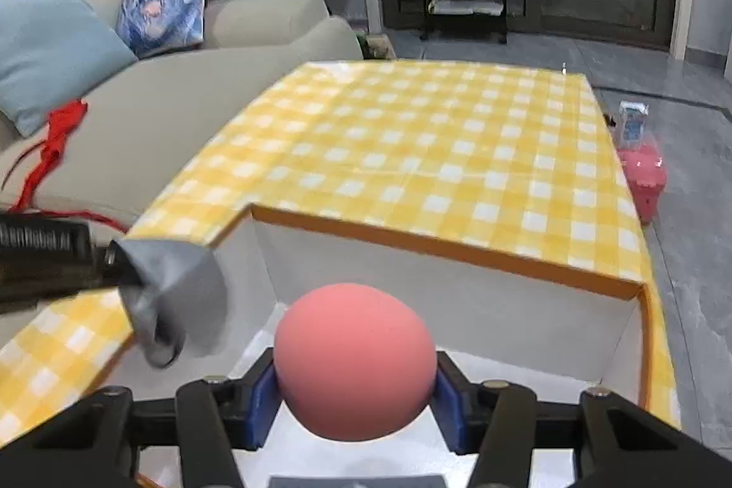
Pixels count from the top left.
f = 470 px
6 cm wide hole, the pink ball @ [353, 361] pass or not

Yes.

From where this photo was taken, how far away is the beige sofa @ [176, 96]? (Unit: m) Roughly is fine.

Relative to the camera, the beige sofa @ [176, 96] sits at a depth of 0.87 m.

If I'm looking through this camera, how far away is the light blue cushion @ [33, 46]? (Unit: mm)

The estimated depth of the light blue cushion @ [33, 46] from the camera is 851 mm.

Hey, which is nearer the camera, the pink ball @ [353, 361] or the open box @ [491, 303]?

Between the pink ball @ [353, 361] and the open box @ [491, 303], the lens is nearest to the pink ball.

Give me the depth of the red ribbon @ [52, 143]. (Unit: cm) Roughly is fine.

From the viewpoint of this photo, the red ribbon @ [52, 143] is 73 cm away.

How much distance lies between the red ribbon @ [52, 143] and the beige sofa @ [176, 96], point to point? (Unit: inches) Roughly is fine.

The distance of the red ribbon @ [52, 143] from the beige sofa @ [176, 96] is about 11 in.

